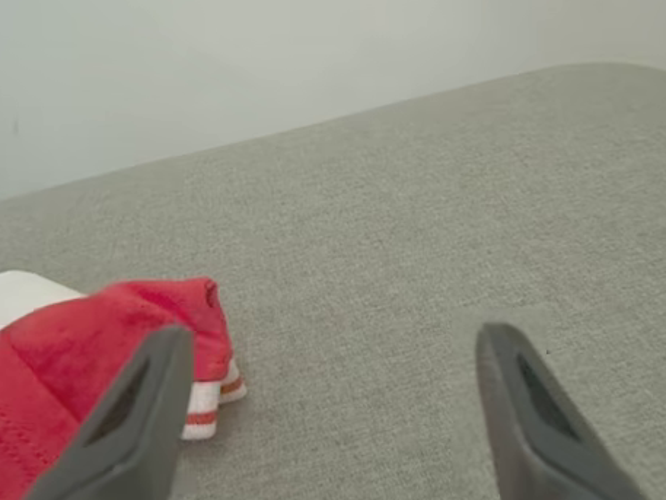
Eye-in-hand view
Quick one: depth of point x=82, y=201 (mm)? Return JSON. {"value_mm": 388}
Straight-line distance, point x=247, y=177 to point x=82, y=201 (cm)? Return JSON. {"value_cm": 9.1}
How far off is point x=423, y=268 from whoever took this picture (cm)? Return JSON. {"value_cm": 27.4}
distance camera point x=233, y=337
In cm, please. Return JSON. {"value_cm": 25.5}
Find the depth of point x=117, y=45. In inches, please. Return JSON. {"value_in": 21.1}
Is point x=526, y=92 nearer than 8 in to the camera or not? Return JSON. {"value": false}
